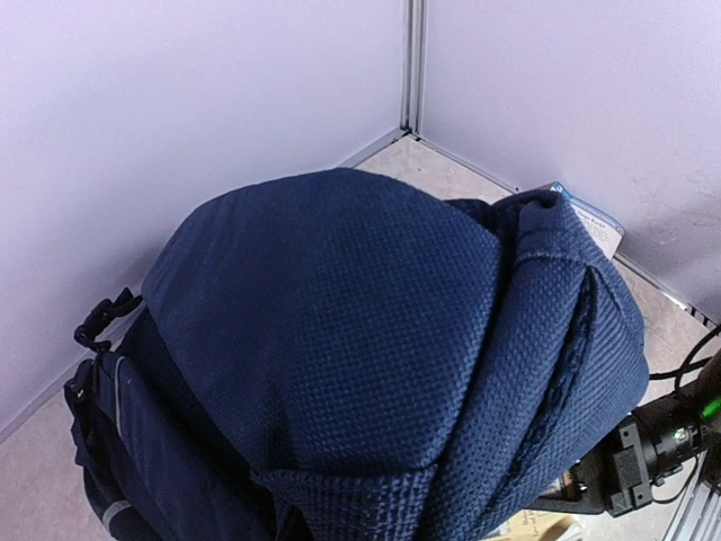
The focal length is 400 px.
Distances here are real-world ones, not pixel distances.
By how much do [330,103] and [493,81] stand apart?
280mm

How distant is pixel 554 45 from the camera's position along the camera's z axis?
47.9 cm

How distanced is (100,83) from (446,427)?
45.5 centimetres

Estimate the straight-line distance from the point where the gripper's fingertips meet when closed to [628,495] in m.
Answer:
0.208

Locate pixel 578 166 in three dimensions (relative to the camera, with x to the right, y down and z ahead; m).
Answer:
(0.363, -0.176, 0.584)

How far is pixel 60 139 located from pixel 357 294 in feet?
1.417

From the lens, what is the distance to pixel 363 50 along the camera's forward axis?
1.921ft

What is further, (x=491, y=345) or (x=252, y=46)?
(x=252, y=46)

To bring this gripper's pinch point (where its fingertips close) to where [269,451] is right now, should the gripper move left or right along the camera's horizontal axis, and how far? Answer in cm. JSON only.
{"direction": "left", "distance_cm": 2.0}

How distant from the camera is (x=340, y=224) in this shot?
0.281 feet

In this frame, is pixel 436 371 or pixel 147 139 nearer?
pixel 436 371

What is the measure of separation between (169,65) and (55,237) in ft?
0.794

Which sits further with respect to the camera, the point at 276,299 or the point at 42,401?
the point at 42,401

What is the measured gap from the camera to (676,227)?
0.498 m

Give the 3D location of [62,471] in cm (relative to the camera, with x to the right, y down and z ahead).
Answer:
(-39.2, 26.2, 37.1)

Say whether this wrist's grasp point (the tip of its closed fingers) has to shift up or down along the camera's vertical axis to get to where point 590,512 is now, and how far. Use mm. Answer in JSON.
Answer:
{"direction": "down", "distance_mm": 111}

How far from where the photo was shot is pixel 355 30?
0.547 metres

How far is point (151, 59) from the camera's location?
35.7 centimetres

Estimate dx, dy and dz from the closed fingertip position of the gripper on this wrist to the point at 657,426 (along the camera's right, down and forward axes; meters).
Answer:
(0.202, 0.056, 0.112)

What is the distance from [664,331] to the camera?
0.463m

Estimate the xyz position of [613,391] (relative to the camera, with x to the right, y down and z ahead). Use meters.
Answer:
(0.056, 0.027, 0.074)

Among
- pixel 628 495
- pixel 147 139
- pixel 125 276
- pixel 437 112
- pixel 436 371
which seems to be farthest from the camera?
pixel 437 112

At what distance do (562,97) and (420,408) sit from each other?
0.630m

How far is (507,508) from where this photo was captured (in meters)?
0.062

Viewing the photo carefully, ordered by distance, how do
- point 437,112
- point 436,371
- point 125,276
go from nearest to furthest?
point 436,371
point 125,276
point 437,112

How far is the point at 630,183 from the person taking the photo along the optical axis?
1.727ft

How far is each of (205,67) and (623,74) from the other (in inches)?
22.00
